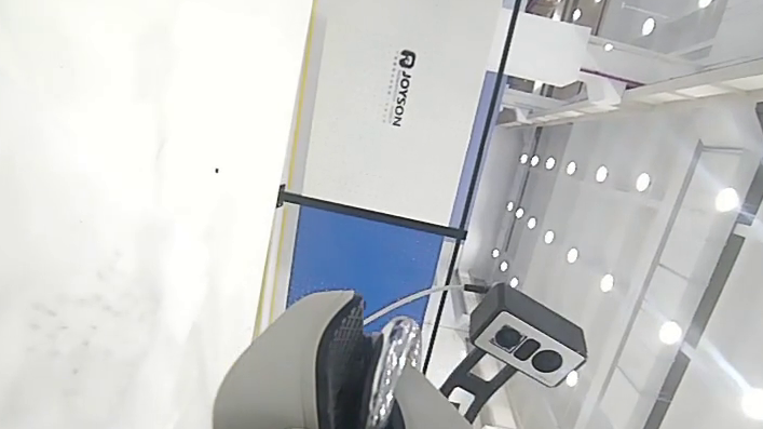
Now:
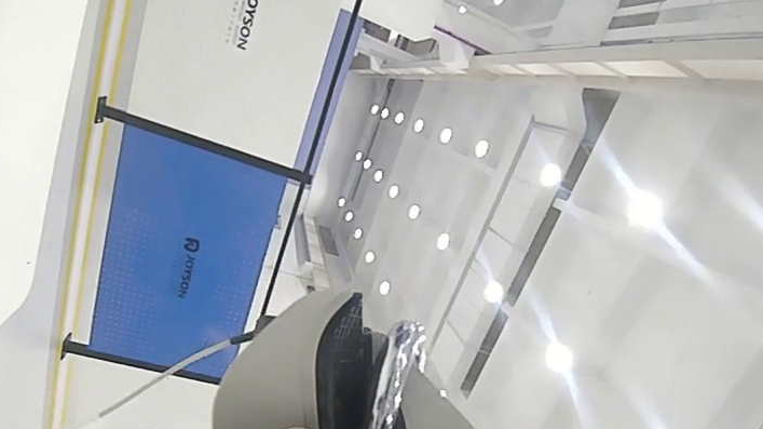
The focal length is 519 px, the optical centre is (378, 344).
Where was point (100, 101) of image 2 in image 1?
[281, 188]
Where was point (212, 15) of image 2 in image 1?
[369, 100]
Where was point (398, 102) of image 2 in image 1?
[548, 148]
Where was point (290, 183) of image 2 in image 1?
[446, 240]
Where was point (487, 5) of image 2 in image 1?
[635, 38]
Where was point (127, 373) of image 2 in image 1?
hidden
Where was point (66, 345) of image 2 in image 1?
hidden
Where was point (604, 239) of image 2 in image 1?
out of view
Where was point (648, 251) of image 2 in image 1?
out of view
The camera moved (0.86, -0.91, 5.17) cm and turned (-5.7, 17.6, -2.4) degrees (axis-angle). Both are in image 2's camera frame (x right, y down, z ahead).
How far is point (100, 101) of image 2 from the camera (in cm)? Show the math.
In image 1: (281, 188)
Lens distortion: too large to triangulate
Depth: about 269.4 cm
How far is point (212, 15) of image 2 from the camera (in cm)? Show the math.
In image 1: (369, 100)
Lens distortion: too large to triangulate
Depth: about 255.2 cm
